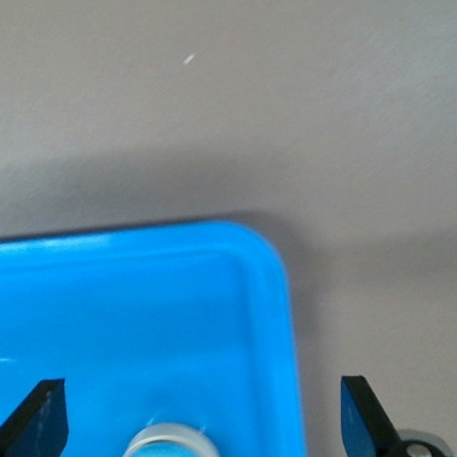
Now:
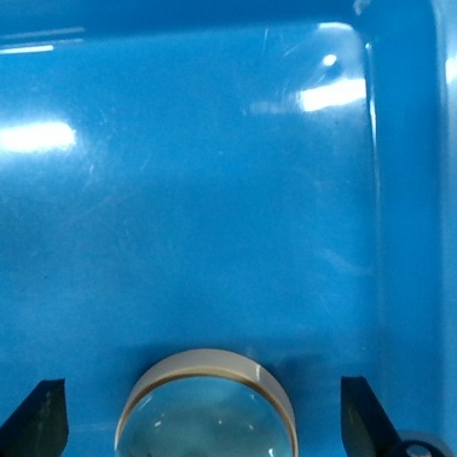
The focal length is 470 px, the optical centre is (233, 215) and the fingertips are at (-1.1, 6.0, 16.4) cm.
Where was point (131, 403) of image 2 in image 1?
[128, 454]
